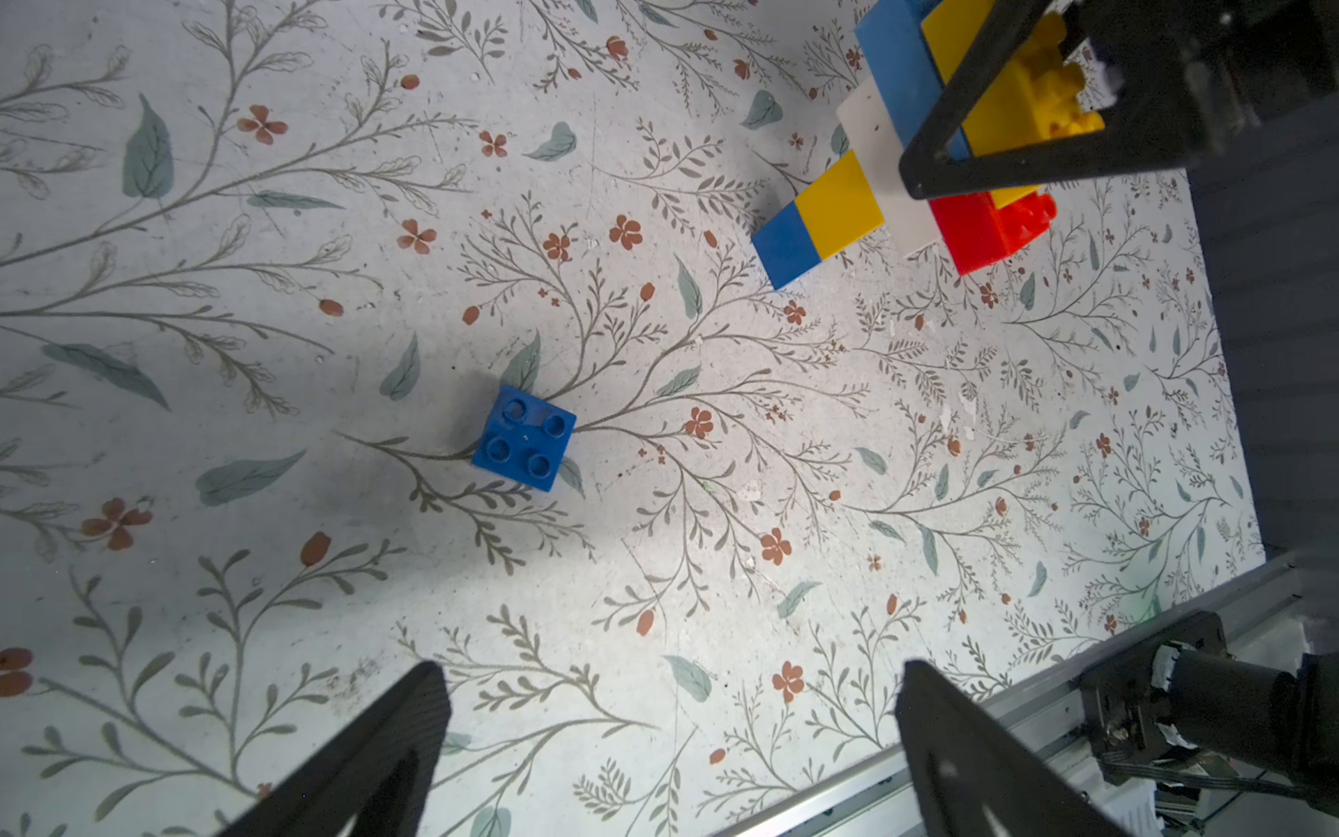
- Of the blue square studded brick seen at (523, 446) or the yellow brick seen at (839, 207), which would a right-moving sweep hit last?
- the yellow brick
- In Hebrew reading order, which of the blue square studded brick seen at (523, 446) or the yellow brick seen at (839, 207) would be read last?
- the blue square studded brick
